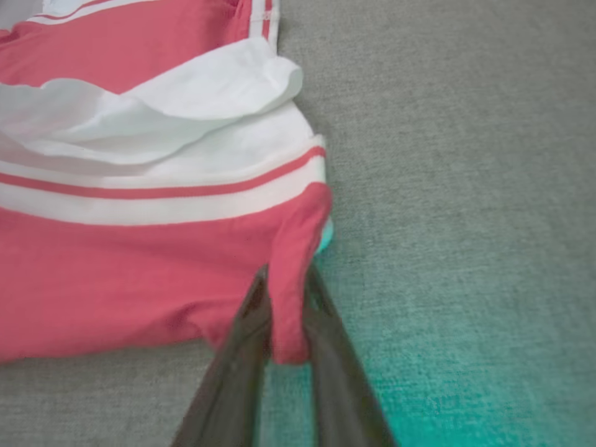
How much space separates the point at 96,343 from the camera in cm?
9.1

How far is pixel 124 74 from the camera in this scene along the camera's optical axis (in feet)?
0.504

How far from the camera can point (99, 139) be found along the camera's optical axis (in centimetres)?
11.5

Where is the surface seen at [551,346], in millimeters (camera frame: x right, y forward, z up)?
(72, 85, -35)

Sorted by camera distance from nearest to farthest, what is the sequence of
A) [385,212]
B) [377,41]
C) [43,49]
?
[385,212]
[377,41]
[43,49]

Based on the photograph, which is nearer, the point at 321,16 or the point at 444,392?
the point at 444,392

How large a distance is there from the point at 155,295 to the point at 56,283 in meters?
0.039

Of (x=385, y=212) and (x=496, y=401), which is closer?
(x=496, y=401)

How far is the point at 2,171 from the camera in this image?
0.117m

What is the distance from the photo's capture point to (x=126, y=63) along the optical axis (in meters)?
0.158

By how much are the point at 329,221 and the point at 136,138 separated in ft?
0.262

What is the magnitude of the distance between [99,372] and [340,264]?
8.7cm

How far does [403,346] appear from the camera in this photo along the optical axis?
0.291ft

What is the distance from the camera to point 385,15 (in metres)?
0.158

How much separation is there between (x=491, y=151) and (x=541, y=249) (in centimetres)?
3.9

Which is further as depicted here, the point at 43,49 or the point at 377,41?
the point at 43,49

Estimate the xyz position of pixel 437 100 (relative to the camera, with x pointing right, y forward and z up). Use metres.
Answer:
(0.055, 0.128, 0.049)

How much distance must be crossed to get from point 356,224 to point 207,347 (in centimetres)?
6.4

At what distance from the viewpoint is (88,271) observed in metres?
0.103

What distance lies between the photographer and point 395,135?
0.399 feet

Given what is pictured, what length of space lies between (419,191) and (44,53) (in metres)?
0.228

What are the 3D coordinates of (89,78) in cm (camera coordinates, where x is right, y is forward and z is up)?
(-10.8, 15.7, 7.5)

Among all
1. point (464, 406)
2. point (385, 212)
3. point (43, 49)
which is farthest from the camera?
point (43, 49)
